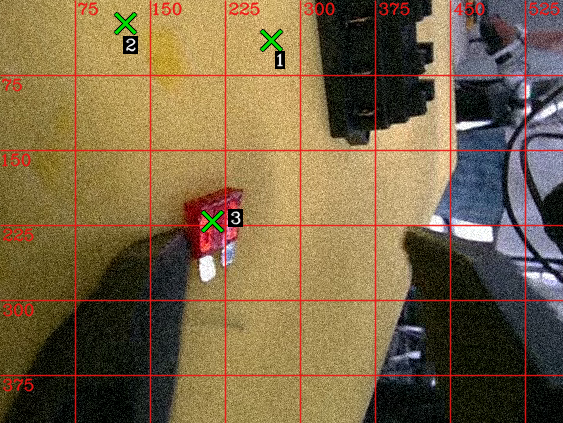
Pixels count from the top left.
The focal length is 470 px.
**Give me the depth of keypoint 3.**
105 mm

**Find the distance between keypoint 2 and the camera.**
86 mm

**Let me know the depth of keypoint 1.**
141 mm

